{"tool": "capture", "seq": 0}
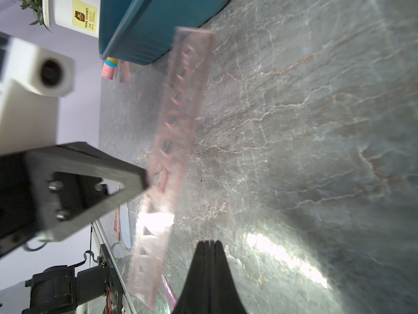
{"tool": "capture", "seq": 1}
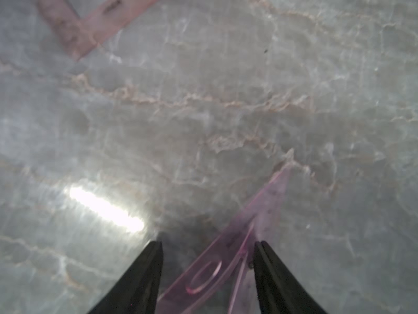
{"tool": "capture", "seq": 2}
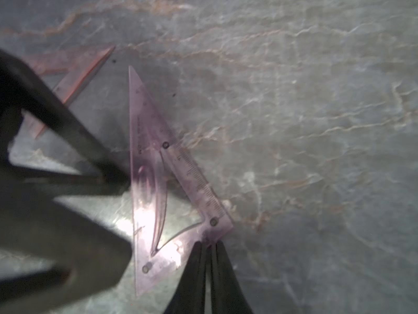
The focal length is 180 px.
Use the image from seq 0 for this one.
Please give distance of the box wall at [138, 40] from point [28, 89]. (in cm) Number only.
11.7
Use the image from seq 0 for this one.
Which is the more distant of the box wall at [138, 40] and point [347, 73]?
box wall at [138, 40]
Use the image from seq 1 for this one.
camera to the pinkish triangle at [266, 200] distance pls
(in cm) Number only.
10.6
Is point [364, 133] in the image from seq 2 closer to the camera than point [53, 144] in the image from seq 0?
yes
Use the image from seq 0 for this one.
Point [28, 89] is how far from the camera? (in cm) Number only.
11.3
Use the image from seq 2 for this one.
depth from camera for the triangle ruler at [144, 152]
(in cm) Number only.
11.3
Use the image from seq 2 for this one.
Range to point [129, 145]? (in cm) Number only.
11.5
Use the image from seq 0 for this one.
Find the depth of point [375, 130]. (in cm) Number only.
8.0
